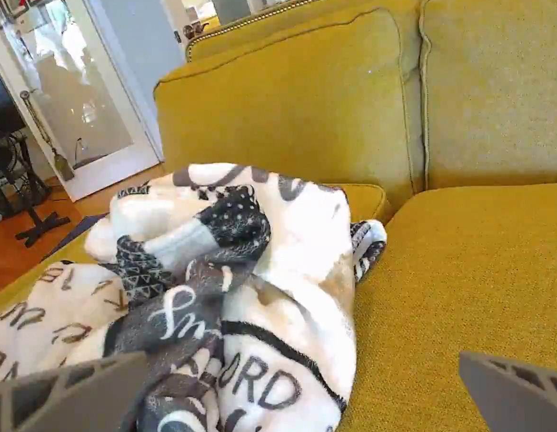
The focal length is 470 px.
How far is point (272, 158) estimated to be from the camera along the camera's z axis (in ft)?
2.93

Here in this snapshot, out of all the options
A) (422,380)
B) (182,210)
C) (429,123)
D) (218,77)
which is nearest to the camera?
(422,380)

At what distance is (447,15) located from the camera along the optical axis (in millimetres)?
682

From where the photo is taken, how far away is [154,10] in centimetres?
322.2

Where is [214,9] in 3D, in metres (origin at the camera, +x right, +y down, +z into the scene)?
(-0.348, -1.111, 2.473)

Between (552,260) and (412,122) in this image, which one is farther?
(412,122)

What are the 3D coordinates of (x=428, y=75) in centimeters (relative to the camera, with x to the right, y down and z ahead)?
(24.1, -23.0, 73.4)

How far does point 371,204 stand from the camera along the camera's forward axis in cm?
67.8

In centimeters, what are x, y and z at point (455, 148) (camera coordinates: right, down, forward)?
(27.7, -10.8, 71.3)

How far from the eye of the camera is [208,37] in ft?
4.02

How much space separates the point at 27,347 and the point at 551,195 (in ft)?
1.87

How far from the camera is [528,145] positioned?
0.62 metres

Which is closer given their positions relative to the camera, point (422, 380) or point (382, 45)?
point (422, 380)

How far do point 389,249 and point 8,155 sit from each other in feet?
13.40

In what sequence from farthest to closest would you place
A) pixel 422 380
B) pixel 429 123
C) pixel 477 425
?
1. pixel 429 123
2. pixel 422 380
3. pixel 477 425

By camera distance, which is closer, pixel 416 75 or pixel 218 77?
pixel 416 75

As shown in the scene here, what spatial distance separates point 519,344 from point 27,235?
12.272 ft

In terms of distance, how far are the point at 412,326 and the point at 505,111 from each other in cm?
40.2

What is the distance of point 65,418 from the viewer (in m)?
0.08

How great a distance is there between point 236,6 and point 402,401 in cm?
260.3

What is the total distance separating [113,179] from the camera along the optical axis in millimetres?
3892

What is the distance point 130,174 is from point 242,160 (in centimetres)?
321.0

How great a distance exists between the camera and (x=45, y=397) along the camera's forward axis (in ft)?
0.27
